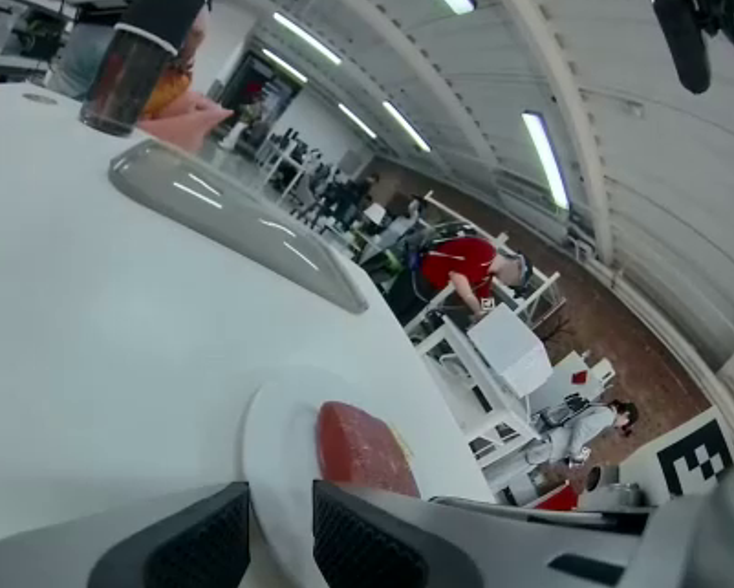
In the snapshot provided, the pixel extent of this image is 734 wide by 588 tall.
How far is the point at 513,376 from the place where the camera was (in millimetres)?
1321

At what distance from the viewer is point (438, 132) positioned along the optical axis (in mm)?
4919

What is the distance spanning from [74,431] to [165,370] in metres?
0.05

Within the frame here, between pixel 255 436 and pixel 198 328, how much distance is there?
0.248 feet

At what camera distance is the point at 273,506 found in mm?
88

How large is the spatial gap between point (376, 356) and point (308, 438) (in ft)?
0.66

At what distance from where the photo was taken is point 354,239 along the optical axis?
3923 millimetres

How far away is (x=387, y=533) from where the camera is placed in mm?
65

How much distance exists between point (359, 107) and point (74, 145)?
6.64m

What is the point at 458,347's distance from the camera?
53.20 inches

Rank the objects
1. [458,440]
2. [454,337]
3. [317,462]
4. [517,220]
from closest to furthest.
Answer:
[317,462] → [458,440] → [454,337] → [517,220]

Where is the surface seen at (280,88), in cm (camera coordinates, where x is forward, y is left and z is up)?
(530.2, 154.1, 451.6)

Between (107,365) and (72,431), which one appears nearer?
(72,431)

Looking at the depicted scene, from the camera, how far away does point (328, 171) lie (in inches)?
230.24

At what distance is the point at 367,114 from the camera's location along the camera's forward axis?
5.69 m

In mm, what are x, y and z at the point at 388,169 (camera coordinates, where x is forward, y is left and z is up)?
(6376, -577, 2810)

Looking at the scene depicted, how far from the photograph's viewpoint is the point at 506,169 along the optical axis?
4143 millimetres

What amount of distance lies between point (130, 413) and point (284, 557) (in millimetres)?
85

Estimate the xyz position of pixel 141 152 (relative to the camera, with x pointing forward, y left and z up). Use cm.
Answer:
(25.9, 26.0, 19.1)

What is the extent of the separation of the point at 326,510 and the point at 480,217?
5292mm

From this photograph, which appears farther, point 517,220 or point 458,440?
point 517,220

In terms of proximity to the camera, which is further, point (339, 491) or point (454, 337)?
point (454, 337)

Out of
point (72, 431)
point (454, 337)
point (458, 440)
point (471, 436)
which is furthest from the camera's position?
point (454, 337)
